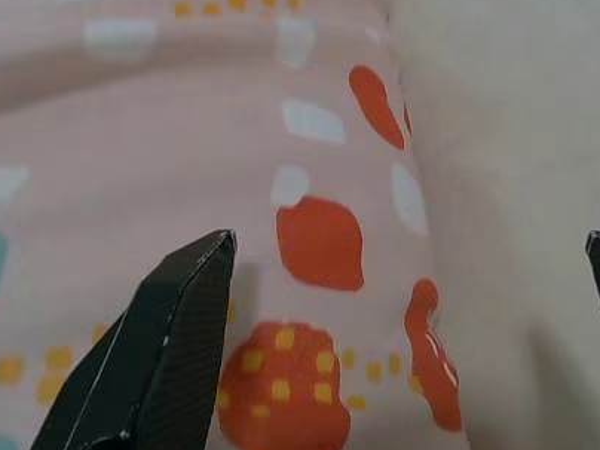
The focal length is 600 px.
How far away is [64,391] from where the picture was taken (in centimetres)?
7.8

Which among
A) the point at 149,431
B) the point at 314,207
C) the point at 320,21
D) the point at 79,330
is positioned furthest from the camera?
the point at 320,21

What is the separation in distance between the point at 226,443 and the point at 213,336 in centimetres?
3.1

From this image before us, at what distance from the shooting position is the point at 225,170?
0.483ft

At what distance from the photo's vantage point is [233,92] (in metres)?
0.16

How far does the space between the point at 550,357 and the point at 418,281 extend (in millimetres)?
47

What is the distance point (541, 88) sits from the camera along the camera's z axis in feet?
0.65

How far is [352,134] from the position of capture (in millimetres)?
162

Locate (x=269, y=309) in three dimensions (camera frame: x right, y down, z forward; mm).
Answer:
(-6, 18, 132)

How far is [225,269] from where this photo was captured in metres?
0.11

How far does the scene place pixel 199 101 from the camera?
6.21 inches

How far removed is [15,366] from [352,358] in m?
0.06

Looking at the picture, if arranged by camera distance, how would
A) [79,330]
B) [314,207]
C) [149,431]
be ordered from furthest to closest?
[314,207] → [79,330] → [149,431]

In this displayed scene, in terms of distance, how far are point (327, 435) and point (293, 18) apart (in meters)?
0.12

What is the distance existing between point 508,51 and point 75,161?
156 mm

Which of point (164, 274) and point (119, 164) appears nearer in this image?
point (164, 274)

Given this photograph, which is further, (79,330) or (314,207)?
(314,207)

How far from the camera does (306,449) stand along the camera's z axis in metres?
0.12

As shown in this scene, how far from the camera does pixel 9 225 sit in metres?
0.13

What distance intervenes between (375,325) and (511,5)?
155 mm

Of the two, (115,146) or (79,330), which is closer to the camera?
(79,330)

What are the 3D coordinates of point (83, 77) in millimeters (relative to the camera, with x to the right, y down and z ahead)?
(-55, -38, 156)

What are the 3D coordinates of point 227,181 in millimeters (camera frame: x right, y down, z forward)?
(-17, -11, 146)
